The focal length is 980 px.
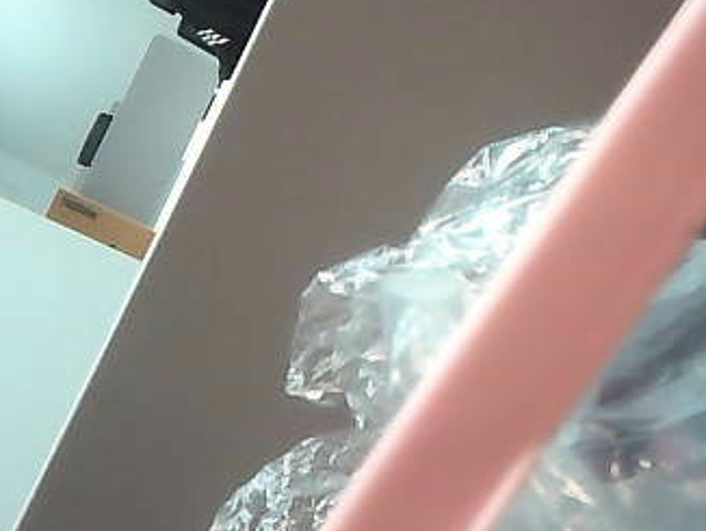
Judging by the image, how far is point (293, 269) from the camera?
59.1 centimetres

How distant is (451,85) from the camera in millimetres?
607

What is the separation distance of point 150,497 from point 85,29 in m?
5.224

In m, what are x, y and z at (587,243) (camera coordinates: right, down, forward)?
(0.020, -0.002, 0.084)

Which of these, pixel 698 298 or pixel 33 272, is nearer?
pixel 698 298

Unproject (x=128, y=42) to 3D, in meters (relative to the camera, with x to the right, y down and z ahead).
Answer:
(-1.252, -1.247, 5.467)

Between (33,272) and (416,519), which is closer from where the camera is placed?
(416,519)

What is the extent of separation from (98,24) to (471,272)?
5554 mm

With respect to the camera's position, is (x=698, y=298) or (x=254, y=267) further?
(x=254, y=267)

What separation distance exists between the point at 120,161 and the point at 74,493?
324.1 cm

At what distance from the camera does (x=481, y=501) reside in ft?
0.284

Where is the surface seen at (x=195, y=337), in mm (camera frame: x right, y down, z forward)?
(-93, 42, 577)

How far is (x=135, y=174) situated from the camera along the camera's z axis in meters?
3.693

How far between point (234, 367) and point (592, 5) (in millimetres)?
320

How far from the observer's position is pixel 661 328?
0.185 meters

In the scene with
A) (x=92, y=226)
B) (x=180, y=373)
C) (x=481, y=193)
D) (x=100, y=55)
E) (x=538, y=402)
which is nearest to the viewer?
(x=538, y=402)

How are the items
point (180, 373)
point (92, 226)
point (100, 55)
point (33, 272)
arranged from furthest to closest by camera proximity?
point (100, 55) > point (92, 226) > point (33, 272) > point (180, 373)

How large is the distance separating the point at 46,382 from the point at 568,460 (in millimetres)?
1920

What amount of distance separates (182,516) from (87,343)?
4.973ft

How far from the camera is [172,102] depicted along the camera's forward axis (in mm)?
3733

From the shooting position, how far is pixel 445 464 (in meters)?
0.087

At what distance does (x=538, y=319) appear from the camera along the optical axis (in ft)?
0.278

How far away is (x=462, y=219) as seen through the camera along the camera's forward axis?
23.2cm
